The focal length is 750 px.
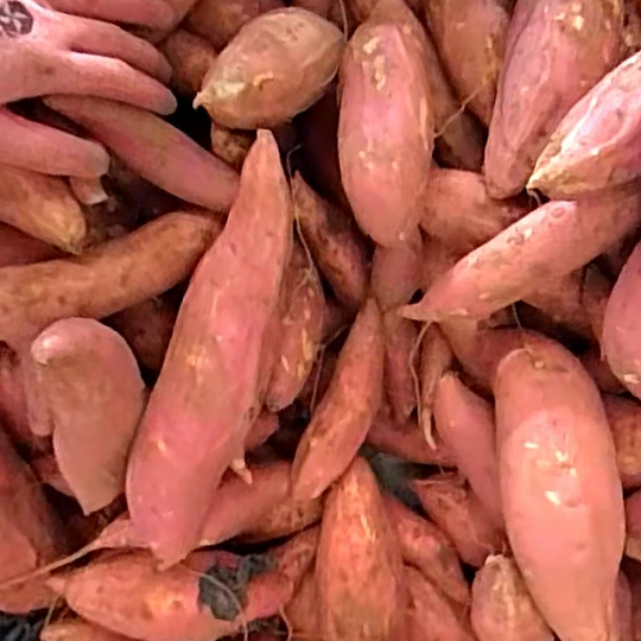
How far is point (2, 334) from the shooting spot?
380 mm

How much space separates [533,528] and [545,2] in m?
0.281

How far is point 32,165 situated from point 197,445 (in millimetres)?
163

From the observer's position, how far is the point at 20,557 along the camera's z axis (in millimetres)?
491

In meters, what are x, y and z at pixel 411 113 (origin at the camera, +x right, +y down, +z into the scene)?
(0.050, -0.112, 0.392)

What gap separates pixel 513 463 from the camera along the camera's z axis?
398mm

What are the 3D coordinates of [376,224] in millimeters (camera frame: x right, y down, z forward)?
(31, -52, 395)

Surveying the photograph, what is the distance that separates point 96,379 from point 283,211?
0.409 feet

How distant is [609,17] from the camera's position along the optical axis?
0.382 metres

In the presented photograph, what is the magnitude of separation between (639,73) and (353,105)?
153 mm

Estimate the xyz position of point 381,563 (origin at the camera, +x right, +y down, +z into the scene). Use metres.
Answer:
(0.041, 0.152, 0.483)

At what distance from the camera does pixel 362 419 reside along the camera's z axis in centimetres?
47.4

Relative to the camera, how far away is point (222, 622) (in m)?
0.467

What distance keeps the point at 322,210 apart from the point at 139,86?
0.137 m

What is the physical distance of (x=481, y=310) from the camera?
15.57 inches

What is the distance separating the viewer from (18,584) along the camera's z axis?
50.4cm

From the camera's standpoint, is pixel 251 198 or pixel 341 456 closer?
pixel 251 198

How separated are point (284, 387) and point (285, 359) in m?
0.017

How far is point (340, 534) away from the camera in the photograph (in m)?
0.479
